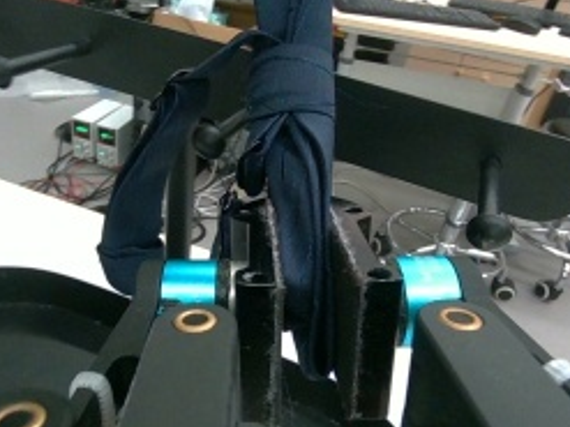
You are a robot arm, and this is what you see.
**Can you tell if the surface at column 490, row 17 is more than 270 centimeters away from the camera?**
No

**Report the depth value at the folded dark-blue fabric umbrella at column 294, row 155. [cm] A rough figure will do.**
Approx. 9 centimeters

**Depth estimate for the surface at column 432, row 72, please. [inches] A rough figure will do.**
Approx. 85 inches

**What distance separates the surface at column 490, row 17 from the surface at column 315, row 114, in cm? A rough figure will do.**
Approx. 151 centimeters

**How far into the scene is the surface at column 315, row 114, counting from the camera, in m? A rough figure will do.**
Approx. 0.09 meters

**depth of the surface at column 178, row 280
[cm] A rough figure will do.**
Approx. 8 centimeters

